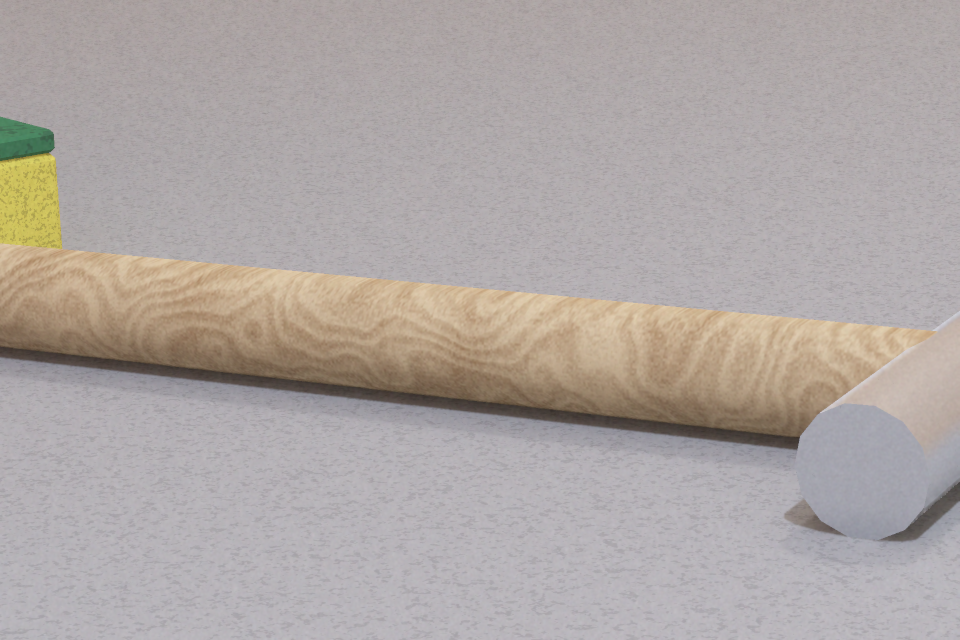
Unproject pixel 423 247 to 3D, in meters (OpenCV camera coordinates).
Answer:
(-0.015, -0.020, 0.794)

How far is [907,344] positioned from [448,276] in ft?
0.645

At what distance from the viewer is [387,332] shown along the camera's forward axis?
64.0 cm

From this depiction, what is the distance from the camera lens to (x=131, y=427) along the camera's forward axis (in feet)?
2.093

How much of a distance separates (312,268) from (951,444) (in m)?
0.264

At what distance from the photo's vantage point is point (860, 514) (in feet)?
1.798

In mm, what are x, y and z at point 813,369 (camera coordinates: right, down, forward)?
(68, 10, 594)

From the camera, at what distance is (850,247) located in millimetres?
776

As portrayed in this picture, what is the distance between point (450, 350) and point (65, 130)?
0.377m

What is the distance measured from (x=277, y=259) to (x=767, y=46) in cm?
35.6

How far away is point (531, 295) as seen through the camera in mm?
635

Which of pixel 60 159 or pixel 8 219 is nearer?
pixel 8 219

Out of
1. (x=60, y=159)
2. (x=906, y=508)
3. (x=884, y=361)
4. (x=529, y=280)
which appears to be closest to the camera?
(x=906, y=508)

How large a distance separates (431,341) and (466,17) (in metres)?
0.566

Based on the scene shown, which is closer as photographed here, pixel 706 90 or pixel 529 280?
pixel 529 280

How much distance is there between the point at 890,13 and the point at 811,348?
582mm

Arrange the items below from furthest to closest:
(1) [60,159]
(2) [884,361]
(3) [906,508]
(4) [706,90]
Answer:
(4) [706,90], (1) [60,159], (2) [884,361], (3) [906,508]

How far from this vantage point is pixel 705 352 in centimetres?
60.6

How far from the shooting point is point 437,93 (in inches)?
40.19

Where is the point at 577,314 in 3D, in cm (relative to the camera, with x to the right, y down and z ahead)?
(2.1, -0.1, 62.3)

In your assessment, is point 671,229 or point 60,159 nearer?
point 671,229

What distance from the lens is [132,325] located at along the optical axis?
67.2 centimetres

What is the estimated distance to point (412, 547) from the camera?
554 millimetres
